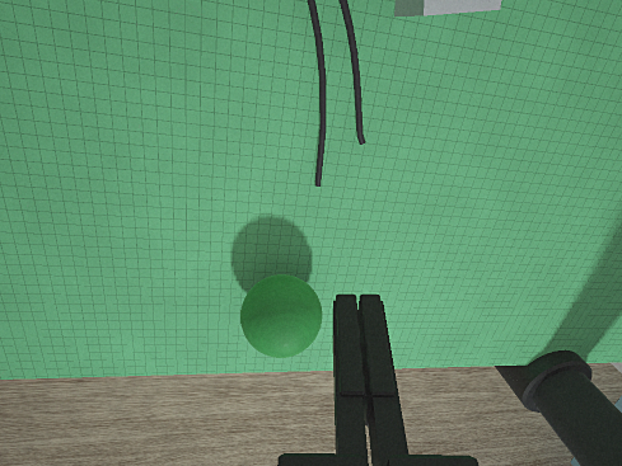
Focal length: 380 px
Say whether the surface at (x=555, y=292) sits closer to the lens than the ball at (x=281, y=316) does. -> nope
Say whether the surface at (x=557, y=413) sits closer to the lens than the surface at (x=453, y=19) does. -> nope
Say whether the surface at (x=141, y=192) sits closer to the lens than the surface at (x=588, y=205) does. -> yep
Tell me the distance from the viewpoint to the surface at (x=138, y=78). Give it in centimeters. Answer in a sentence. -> The surface at (x=138, y=78) sits about 24.2 centimeters away.
